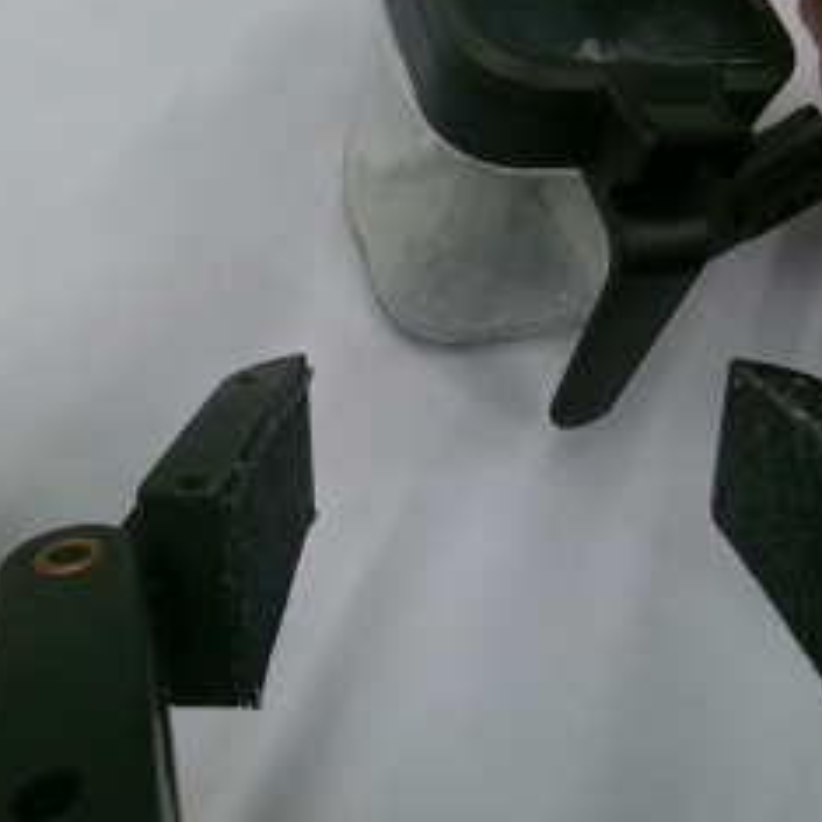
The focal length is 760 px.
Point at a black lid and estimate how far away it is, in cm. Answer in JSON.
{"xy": [540, 61], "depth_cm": 13.2}
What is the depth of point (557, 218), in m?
0.19
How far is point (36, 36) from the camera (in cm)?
22.3
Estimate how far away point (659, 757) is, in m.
0.16
